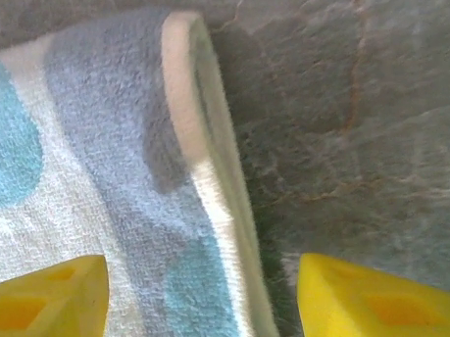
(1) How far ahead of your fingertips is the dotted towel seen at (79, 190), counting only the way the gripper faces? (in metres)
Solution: 0.022
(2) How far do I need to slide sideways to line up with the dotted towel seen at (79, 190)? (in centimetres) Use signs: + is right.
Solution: -3.5
